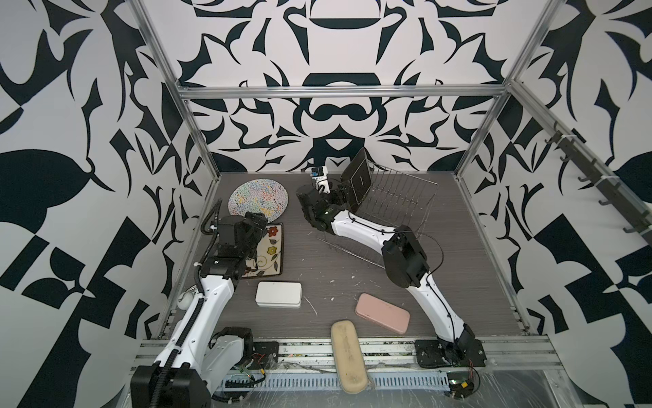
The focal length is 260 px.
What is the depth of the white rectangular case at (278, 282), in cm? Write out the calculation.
Opposite edges: (255, 283), (300, 281)
True size ≈ 14.5 cm
Size in pixels = sqrt((300 - 255)^2 + (283 - 281)^2) = 45 px
Depth = focal length * true size / size in pixels = 260 * 14.5 / 45 = 83.8 cm
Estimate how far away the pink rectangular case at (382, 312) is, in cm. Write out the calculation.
Opposite edges: (356, 302), (409, 323)
True size ≈ 17.0 cm
Size in pixels = sqrt((409 - 356)^2 + (323 - 302)^2) = 57 px
Depth = focal length * true size / size in pixels = 260 * 17.0 / 57 = 77.5 cm
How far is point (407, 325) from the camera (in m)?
0.79
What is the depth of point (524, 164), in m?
0.88
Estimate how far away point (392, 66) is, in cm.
90.8
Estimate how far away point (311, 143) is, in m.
1.17
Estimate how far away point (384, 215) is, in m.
1.04
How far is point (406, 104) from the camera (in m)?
1.03
